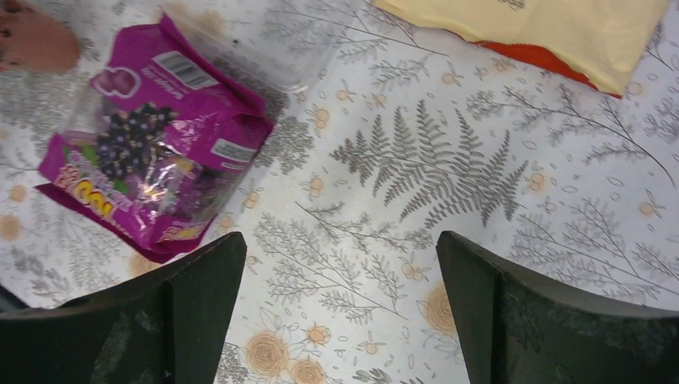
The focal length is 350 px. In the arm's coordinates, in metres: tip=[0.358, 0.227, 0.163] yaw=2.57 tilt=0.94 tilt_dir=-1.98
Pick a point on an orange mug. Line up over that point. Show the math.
Orange mug: pixel (38, 43)
Where the gripper would land: (380, 225)
Gap right in the image ≈ -0.298 m
Gap up in the image ≈ 0.162 m
Image right, in the arm's axes = (cos(yaw), sin(yaw)) = (cos(2.57), sin(2.57)) = (-0.841, 0.541)
Image up, in the arm's axes = (-sin(yaw), cos(yaw)) = (-0.541, -0.841)
Move = gap right × image right + gap up × image up = -0.298 × (-0.841, 0.541) + 0.162 × (-0.541, -0.841) = (0.163, -0.297) m
Goal = tip + move = (0.358, 0.227) + (0.163, -0.297) = (0.521, -0.070) m
Length of the move = √(0.163² + (-0.297)²) = 0.339 m
Lined up to begin with (within 0.02 m)? 0.339 ≥ 0.02, so no
